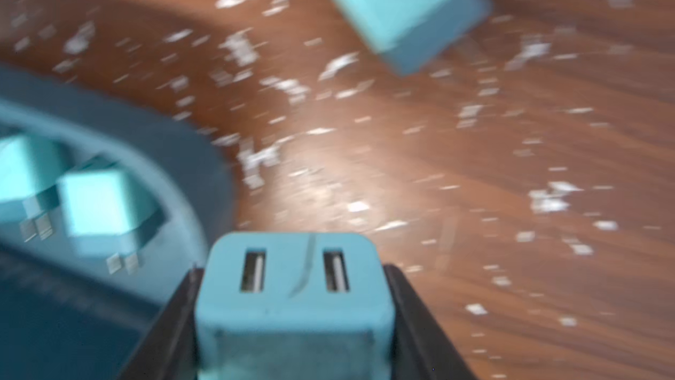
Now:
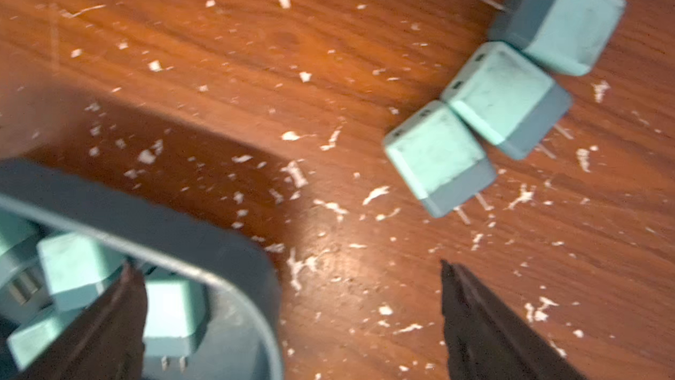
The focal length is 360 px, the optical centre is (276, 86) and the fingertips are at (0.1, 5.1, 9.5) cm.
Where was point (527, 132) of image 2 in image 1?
out of view
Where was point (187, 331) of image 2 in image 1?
[127, 226]
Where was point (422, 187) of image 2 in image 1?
[385, 33]
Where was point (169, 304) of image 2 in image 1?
[102, 197]
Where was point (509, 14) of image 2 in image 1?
out of view
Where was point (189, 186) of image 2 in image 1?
[124, 75]
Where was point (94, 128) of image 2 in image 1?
[19, 16]
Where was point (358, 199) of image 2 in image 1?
[315, 73]
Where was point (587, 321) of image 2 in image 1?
[620, 209]
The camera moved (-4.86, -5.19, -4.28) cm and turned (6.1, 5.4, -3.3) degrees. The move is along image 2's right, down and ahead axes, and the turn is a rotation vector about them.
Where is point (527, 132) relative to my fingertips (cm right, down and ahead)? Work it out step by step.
In image 1: out of view, so can't triangulate
Depth ≈ 18.4 cm
Right of the camera ≈ 12.8 cm
Down from the camera ≈ 2.2 cm
From the fingertips = (right, down, depth) − fingertips = (12.8, 2.2, 18.4) − (0.1, 5.1, 9.5) = (12.7, -2.9, 8.9) cm
Would the fingertips close on that exact spot? no
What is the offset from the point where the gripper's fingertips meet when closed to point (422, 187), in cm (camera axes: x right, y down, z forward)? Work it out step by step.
In image 1: (385, 33)
Lens distortion: small, but non-square pixels can throw off triangulation
Depth ≈ 19.2 cm
Right of the camera ≈ 7.8 cm
Down from the camera ≈ 5.0 cm
From the fingertips = (right, down, depth) − fingertips = (7.8, 5.0, 19.2) − (0.1, 5.1, 9.5) = (7.7, -0.1, 9.7) cm
Would the fingertips close on that exact spot? no
